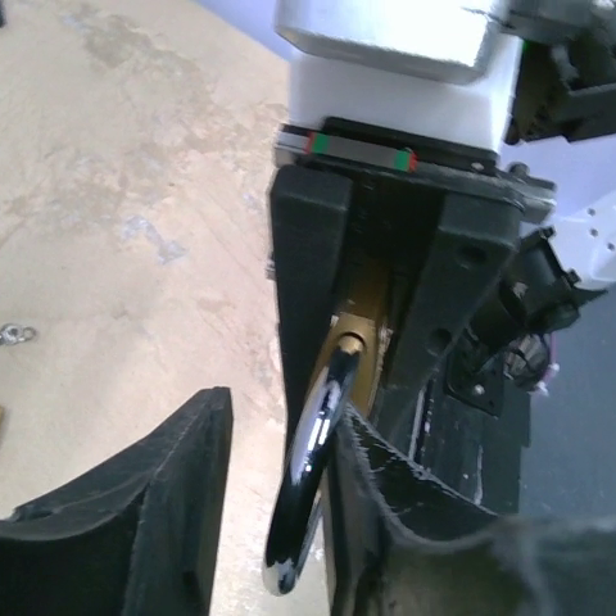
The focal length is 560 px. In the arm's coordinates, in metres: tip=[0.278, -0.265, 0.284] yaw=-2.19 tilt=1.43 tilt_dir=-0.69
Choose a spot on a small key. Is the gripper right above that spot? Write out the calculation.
Small key: pixel (3, 336)
Spot straight below the gripper: (112, 554)
Gap right in the image ~ -0.100 m
Gap up in the image ~ 0.135 m
Image right, in the arm's axes = (cos(yaw), sin(yaw)) = (cos(-2.19), sin(-2.19)) = (-0.580, -0.814)
Image up, in the arm's axes = (-sin(yaw), cos(yaw)) = (0.814, -0.580)
Move = gap right * image right + gap up * image up = -0.100 * (-0.580, -0.814) + 0.135 * (0.814, -0.580) = (0.168, 0.003) m
New position = tip + move = (0.278, -0.265) + (0.168, 0.003) = (0.446, -0.262) m
Distance to move = sqrt(0.168**2 + 0.003**2) = 0.168 m
Lined up (within 0.02 m)? 0.168 >= 0.02, so no
